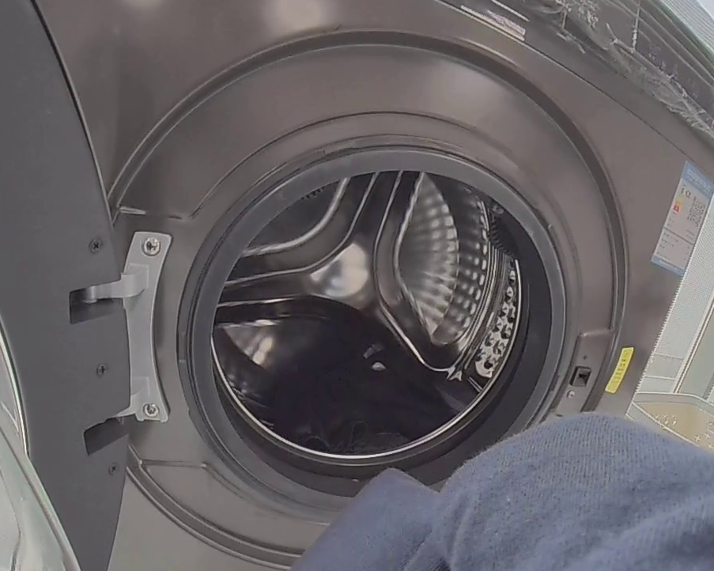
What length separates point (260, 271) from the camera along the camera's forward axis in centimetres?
56.0

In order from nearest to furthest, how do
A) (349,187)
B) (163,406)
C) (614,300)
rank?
(163,406) < (614,300) < (349,187)

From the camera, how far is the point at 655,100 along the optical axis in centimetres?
28.3

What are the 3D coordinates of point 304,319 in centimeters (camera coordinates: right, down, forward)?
(-7.3, 4.5, 58.5)

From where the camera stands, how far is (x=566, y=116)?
0.281 m

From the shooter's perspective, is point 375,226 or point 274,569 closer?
point 274,569

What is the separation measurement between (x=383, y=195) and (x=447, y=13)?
32.3cm

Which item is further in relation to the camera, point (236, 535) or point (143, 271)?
point (236, 535)

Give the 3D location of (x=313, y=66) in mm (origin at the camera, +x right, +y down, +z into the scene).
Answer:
(-32, -134, 252)

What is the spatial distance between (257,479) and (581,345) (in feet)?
1.041

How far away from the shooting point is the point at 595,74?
10.68 inches

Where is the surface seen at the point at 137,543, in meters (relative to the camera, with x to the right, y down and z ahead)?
(-0.200, 0.199, 0.300)

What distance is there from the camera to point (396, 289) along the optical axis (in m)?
0.599

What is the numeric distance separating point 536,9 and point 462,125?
0.328 ft

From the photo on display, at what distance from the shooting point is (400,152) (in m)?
0.272

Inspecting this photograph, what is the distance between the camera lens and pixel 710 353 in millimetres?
1419

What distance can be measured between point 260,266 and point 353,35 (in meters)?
0.356

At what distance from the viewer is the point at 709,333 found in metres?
1.425

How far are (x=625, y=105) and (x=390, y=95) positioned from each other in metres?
0.194

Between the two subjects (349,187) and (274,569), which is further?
(349,187)

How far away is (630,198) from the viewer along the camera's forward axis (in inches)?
12.16

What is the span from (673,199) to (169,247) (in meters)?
0.419

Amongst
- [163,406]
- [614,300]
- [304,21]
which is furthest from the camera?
[614,300]
